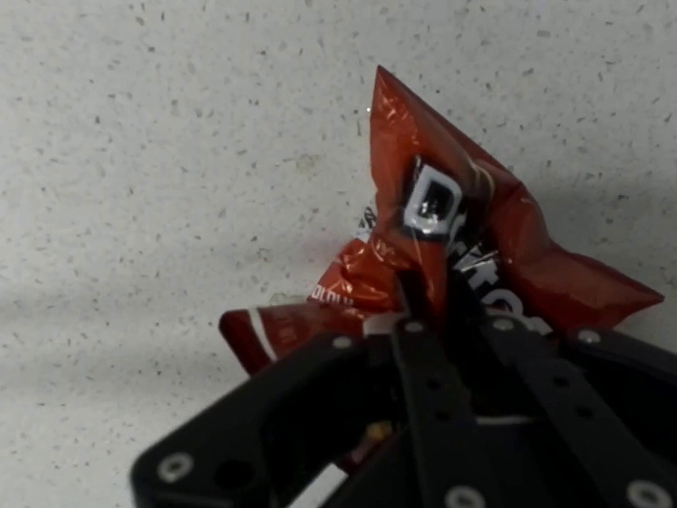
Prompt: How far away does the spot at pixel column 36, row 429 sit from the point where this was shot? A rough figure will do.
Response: 24 cm from the camera.

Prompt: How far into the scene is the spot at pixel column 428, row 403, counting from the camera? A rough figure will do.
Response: That's 9 cm.

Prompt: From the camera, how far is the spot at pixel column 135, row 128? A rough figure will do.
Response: Roughly 20 cm from the viewpoint.

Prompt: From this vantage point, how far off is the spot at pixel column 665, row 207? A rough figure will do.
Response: The depth is 21 cm.

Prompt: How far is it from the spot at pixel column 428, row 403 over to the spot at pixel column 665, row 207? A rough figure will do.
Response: It's about 17 cm.

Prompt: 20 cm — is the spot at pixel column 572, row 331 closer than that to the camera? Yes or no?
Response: Yes

